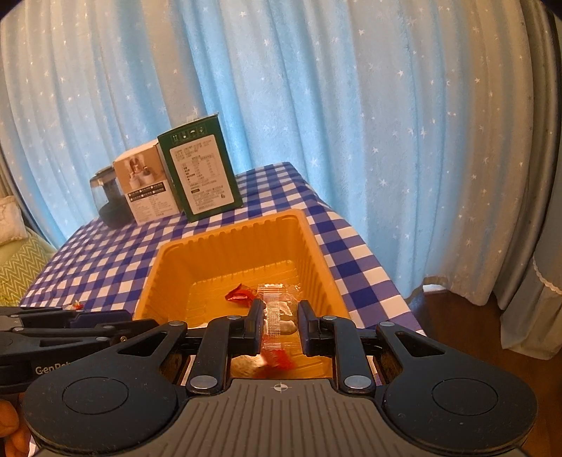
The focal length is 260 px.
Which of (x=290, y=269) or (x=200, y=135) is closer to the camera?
(x=290, y=269)

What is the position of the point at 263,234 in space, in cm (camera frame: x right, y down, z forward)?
(-2.3, -1.3, 37.1)

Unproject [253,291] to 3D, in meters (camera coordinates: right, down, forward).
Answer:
(-0.033, 0.059, 0.321)

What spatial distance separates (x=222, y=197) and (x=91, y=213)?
3.043 ft

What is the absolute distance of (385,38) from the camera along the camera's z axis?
1.760 ft

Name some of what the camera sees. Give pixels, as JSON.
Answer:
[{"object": "clear-wrapped snack", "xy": [277, 316]}]

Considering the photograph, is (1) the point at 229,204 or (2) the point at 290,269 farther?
(1) the point at 229,204

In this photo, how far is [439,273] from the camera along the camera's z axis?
1.10 metres

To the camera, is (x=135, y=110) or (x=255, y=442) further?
(x=135, y=110)

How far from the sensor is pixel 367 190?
84.8cm

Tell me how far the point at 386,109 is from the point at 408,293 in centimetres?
79.7

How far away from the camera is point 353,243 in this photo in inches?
15.17

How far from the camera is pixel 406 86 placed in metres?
0.61

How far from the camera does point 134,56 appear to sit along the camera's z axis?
0.65 metres

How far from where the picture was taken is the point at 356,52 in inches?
23.09

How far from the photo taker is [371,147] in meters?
0.76

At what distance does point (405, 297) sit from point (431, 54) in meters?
1.00

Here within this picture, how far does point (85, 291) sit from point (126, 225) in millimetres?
278
